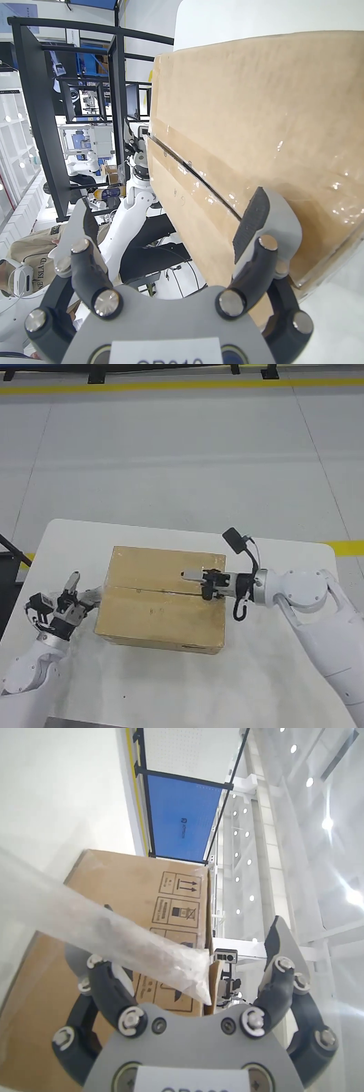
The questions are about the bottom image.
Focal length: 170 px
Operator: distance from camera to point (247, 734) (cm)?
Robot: Close to 143.8 centimeters.
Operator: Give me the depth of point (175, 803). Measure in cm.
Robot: 214.4 centimeters.
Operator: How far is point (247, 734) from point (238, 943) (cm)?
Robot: Roughly 532.1 centimeters.
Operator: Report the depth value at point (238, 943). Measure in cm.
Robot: About 568.4 centimeters.
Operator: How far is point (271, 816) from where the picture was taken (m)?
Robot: Roughly 5.714 meters from the viewpoint.
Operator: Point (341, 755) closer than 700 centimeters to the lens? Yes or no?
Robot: Yes.
